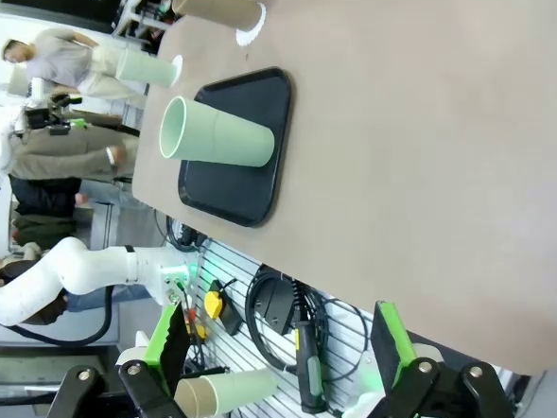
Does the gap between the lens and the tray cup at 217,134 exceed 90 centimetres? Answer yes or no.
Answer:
no
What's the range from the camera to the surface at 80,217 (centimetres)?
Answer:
about 383.9 centimetres
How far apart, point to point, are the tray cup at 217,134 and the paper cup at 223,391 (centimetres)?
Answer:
about 47.9 centimetres
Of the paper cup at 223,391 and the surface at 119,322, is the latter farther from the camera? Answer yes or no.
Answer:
yes
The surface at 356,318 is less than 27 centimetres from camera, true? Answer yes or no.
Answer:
no
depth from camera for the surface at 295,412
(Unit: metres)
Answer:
about 0.634 metres
